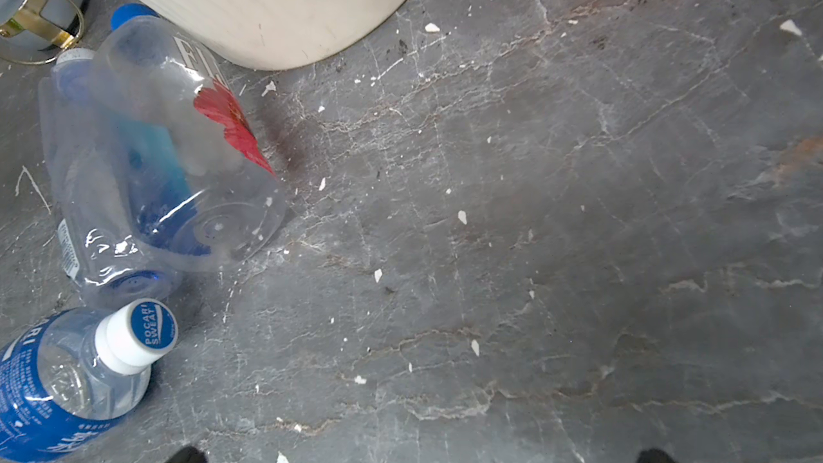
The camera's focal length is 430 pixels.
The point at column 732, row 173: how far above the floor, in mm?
0
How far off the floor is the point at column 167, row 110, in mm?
59
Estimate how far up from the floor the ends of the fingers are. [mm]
96
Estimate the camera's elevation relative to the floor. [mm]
193
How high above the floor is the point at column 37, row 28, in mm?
24
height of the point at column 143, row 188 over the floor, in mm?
61
